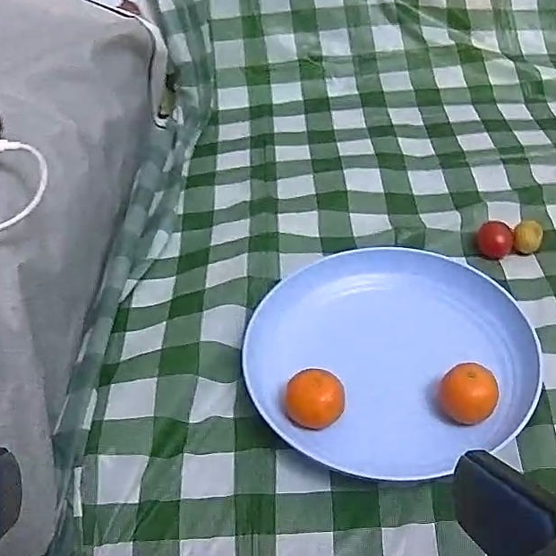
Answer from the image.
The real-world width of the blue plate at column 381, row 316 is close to 20 cm.
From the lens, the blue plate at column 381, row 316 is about 46 cm away.
